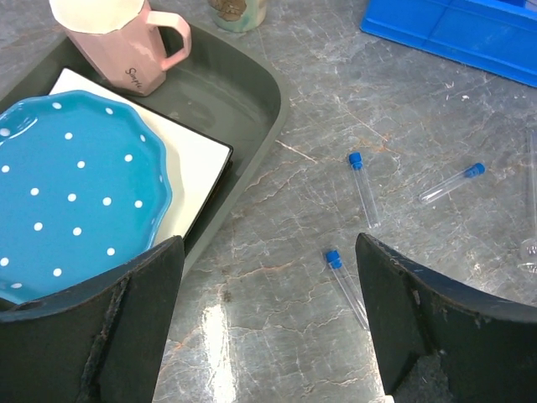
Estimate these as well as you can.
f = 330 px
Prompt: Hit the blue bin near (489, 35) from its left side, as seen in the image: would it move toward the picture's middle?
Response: No.

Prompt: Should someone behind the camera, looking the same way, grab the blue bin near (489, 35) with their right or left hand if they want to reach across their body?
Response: Left.

